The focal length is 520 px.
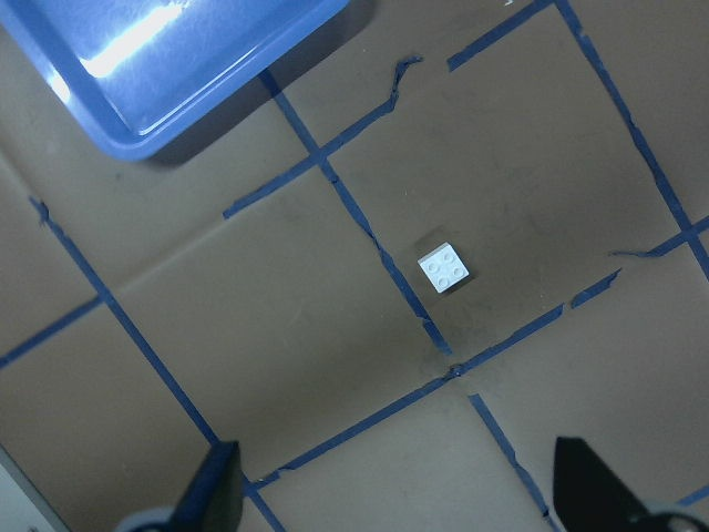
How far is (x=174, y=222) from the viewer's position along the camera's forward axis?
468 millimetres

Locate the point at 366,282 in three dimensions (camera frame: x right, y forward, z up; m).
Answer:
(0.008, 0.472, -0.015)

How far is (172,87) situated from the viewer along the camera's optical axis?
0.447 metres

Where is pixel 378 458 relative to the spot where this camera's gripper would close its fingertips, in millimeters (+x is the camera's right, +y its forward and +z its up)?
(9, 343, -130)

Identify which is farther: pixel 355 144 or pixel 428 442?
pixel 428 442

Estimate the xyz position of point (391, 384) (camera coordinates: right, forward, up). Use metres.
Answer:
(0.033, 0.489, -0.112)

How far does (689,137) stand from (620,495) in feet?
1.401

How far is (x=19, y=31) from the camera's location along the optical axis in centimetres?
41.3

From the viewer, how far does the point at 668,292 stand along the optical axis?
0.462 meters

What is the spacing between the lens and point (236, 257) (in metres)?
0.472

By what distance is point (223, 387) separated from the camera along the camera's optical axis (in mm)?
496

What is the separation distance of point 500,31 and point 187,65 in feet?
0.873

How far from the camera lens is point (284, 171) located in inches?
17.96

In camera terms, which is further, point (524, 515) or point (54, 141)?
point (524, 515)

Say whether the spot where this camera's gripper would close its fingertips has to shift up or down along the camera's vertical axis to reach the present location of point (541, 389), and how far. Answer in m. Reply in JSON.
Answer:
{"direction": "down", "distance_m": 0.058}

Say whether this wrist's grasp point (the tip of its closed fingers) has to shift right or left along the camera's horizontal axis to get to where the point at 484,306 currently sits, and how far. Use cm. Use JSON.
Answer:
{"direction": "right", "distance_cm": 10.5}

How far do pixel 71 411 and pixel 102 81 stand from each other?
31.6 cm

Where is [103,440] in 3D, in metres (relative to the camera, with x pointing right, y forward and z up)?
(-0.252, 0.511, -0.173)

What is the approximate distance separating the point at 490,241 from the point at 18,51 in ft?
1.466

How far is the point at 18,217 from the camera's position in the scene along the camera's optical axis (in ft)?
1.554

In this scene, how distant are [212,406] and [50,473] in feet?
0.615

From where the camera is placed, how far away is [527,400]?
487mm

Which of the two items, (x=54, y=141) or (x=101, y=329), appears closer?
(x=54, y=141)

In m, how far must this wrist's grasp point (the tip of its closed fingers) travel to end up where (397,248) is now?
0.315

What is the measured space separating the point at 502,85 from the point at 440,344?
0.234m
